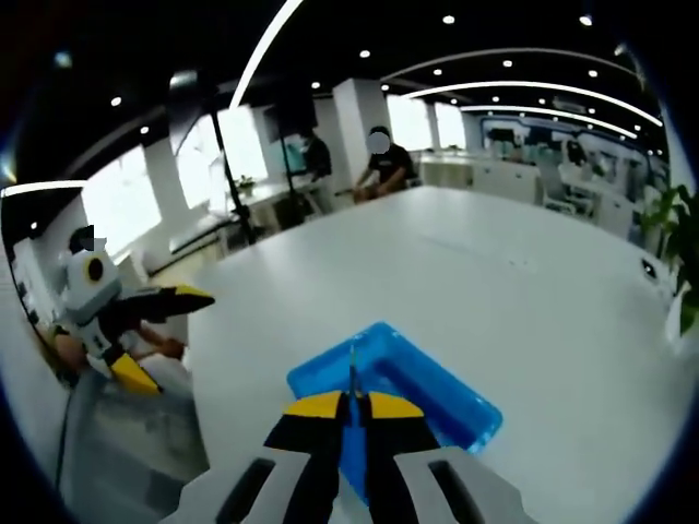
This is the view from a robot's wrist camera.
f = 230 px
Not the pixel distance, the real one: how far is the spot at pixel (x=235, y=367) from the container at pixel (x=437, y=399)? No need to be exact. 11 inches.
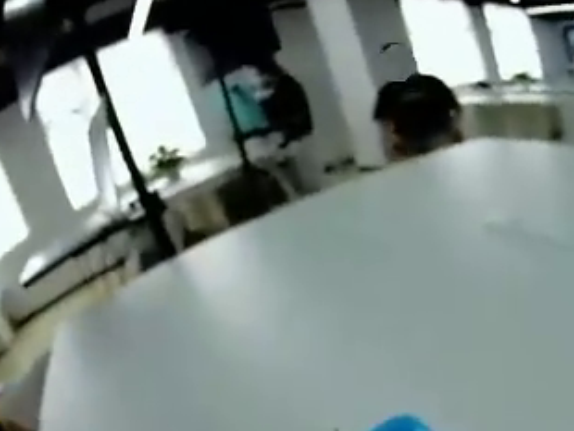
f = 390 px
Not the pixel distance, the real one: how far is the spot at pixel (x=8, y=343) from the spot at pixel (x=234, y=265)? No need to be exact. 160 inches.
